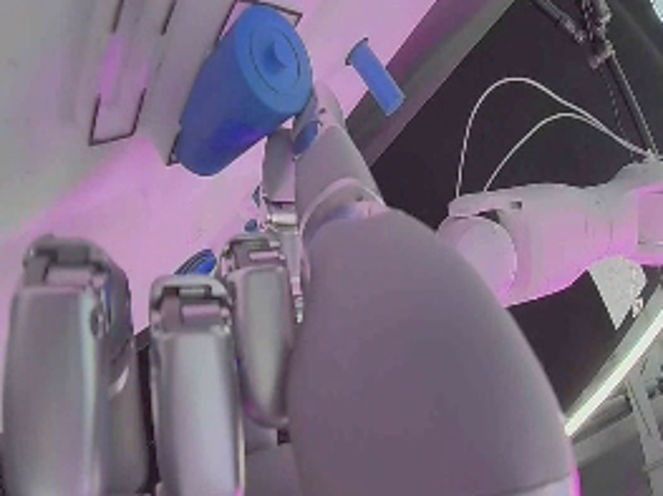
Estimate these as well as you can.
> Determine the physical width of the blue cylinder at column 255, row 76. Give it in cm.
3.1cm
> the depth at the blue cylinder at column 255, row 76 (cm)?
9.9cm
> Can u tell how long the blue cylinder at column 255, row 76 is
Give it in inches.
2.4in
